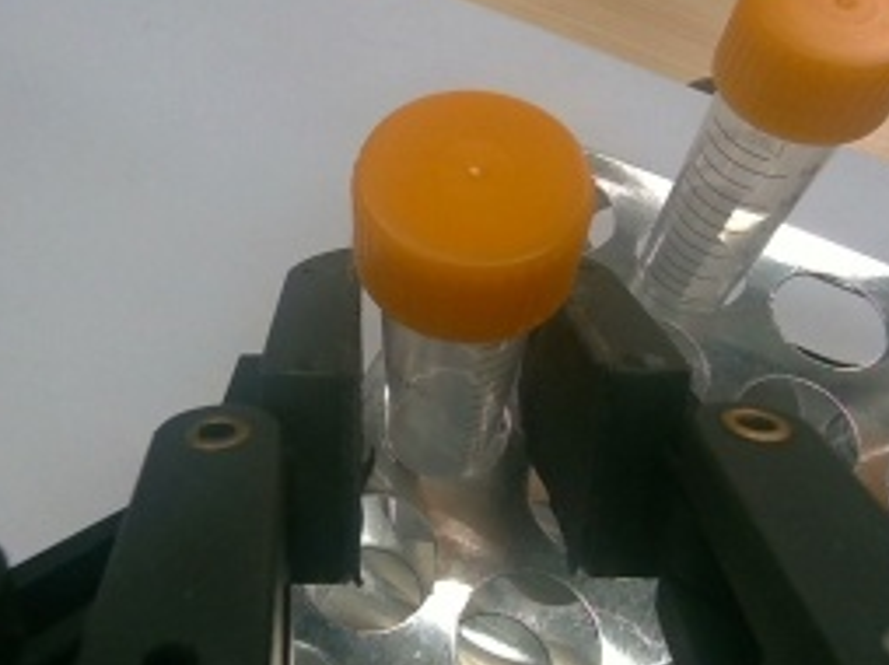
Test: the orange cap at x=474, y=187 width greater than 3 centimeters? no
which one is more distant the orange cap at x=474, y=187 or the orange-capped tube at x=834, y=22 orange-capped tube
